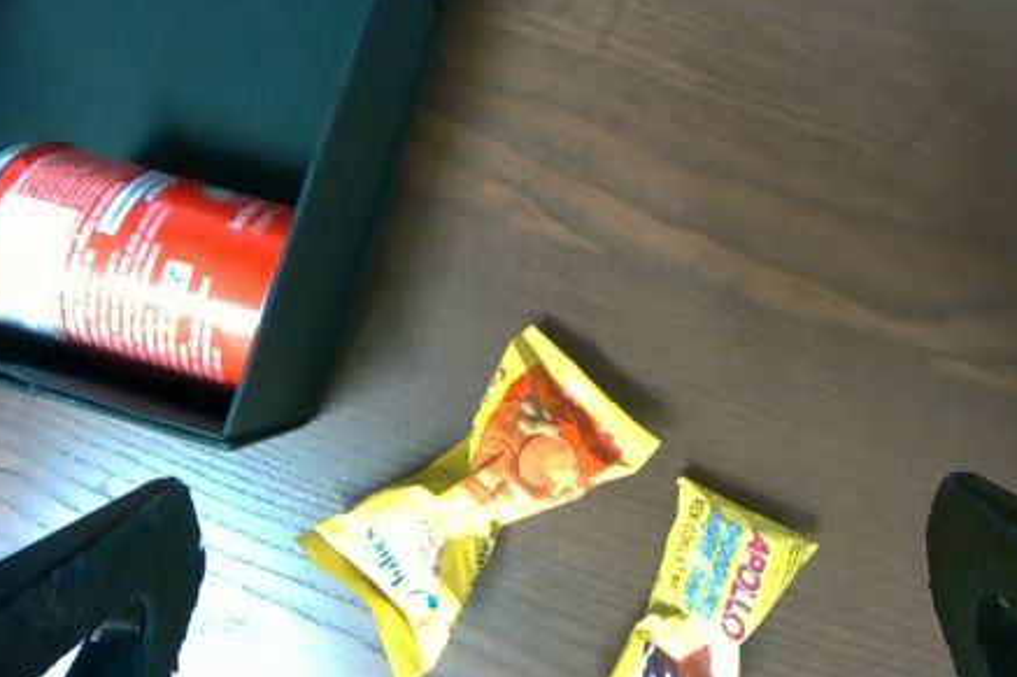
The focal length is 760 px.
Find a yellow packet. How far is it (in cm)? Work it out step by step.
Location: (555, 440)
Edge pixels: (365, 602), (591, 384)
Size in the image = sqrt((591 - 365)^2 + (602 - 384)^2) = 314 px
True size ≈ 10.8 cm
Depth = focal length * true size / size in the image = 760 * 10.8 / 314 = 26.1 cm
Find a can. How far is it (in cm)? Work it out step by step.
Location: (110, 254)
Edge pixels: (86, 348), (137, 165)
Size in the image = sqrt((137 - 86)^2 + (348 - 165)^2) = 190 px
True size ≈ 6.2 cm
Depth = focal length * true size / size in the image = 760 * 6.2 / 190 = 24.8 cm
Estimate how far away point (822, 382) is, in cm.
30.4
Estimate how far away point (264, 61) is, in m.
0.311
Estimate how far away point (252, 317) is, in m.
0.230
